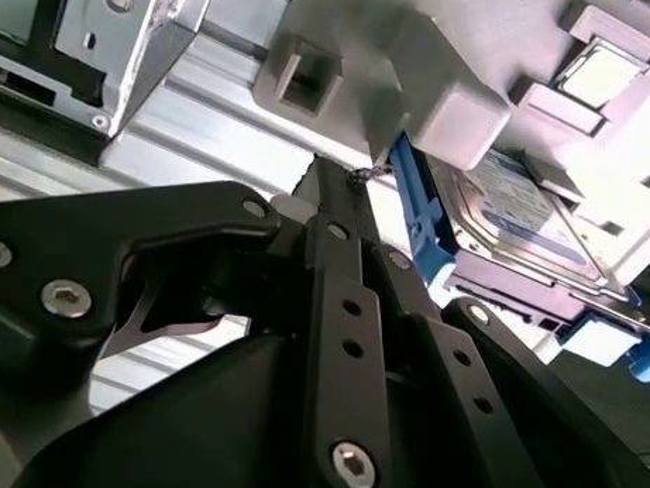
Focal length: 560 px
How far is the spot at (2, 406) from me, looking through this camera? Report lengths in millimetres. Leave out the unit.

67

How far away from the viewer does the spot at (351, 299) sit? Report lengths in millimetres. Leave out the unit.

96

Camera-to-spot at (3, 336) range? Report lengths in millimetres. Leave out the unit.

66

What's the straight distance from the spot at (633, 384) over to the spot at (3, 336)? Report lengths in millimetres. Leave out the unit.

1820

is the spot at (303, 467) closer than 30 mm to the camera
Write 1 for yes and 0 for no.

0

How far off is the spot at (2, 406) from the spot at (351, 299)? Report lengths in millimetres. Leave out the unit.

54

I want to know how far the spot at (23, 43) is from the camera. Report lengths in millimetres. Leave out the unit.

169

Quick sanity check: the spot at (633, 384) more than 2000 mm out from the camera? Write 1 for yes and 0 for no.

0

